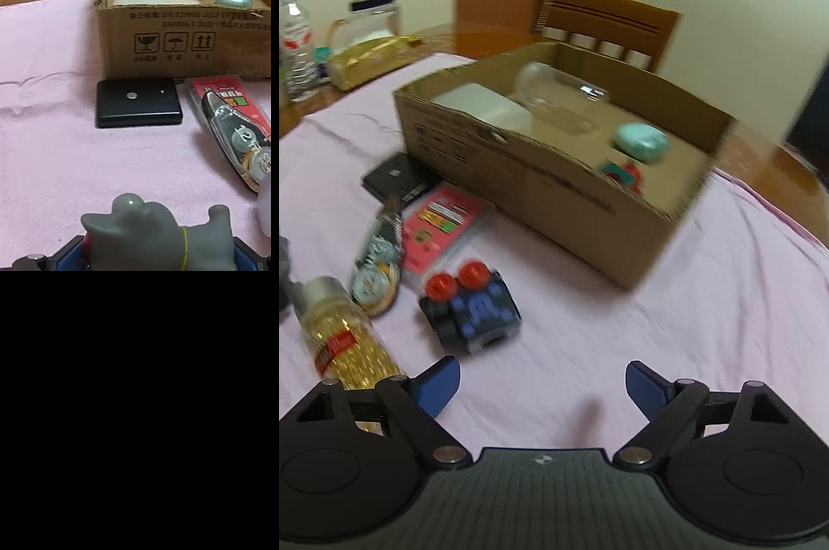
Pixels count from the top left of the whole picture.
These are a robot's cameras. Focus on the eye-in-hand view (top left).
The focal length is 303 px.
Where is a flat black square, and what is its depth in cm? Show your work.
Location: (139, 103)
Endpoints: (95, 104), (179, 100)
Span in pixels = √((179 − 95)² + (104 − 100)²) = 84 px
Physical span ≈ 6.8 cm
Depth = focal length × physical span ÷ span in pixels = 303 × 6.8 ÷ 84 = 24.5 cm
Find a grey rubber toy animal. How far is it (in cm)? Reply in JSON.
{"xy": [157, 247], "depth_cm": 12.4}
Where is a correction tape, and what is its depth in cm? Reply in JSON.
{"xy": [247, 145], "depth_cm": 20.1}
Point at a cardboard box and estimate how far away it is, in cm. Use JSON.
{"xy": [222, 48], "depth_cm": 24.9}
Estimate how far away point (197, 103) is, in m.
0.244
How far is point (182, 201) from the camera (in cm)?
19.7
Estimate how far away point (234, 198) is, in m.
0.200
